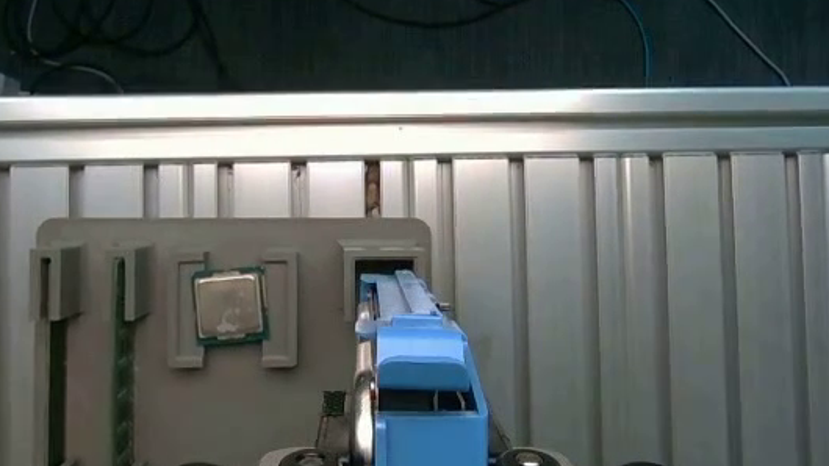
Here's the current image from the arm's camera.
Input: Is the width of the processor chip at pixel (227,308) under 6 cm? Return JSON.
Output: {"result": true}
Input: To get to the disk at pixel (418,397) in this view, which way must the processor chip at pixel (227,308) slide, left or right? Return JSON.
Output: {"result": "right"}
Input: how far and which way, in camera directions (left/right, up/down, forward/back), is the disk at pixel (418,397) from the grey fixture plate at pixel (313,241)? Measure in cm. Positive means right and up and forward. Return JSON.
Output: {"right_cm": 3.8, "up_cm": -1.1, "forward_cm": -20.8}
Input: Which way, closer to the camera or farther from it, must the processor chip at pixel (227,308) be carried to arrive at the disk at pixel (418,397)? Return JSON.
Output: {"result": "closer"}
